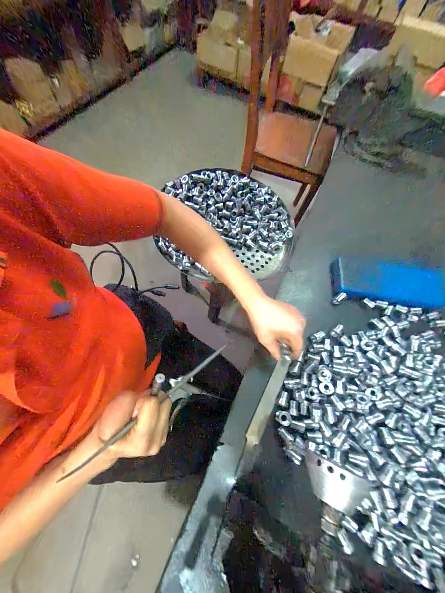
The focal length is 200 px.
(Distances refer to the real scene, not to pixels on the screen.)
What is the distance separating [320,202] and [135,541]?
137.1 cm

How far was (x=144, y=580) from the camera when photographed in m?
0.692

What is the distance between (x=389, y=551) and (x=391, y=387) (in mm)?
228

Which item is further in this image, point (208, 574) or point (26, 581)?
point (26, 581)

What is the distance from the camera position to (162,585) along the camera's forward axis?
268mm

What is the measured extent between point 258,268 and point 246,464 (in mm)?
407

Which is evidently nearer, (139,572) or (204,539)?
(204,539)

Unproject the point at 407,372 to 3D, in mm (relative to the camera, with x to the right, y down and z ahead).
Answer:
(344, 140, 370)

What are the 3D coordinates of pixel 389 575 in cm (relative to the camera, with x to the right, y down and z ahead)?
(24.3, 40.5, 28.9)

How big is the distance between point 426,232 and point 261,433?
552 mm

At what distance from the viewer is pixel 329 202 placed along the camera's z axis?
1.695 feet

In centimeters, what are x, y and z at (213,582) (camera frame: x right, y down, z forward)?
(-1.2, 38.0, 26.4)

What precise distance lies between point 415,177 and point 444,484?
552 millimetres

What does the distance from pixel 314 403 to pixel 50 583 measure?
44.95 inches

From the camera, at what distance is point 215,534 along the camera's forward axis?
0.938 ft

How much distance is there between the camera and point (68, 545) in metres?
0.757

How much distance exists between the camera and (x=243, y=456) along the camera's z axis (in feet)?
1.069

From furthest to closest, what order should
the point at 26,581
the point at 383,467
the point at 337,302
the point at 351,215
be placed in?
the point at 26,581, the point at 351,215, the point at 337,302, the point at 383,467

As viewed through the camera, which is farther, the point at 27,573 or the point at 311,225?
the point at 27,573

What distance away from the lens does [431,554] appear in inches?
11.50

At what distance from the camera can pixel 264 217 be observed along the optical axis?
0.564 metres

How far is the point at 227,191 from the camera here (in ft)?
1.866

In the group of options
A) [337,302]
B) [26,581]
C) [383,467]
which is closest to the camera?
[383,467]
